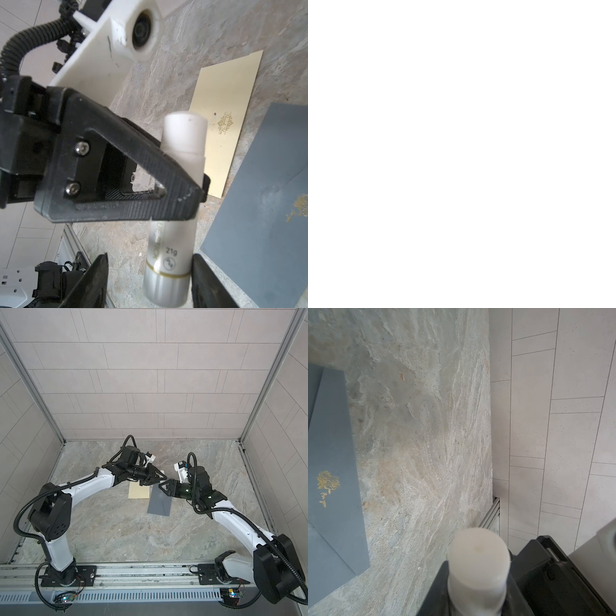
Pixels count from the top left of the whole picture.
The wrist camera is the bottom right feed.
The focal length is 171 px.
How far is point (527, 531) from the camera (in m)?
0.727
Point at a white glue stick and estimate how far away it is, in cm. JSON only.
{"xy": [478, 564], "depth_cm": 6.0}
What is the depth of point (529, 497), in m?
0.667
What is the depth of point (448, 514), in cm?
39.1
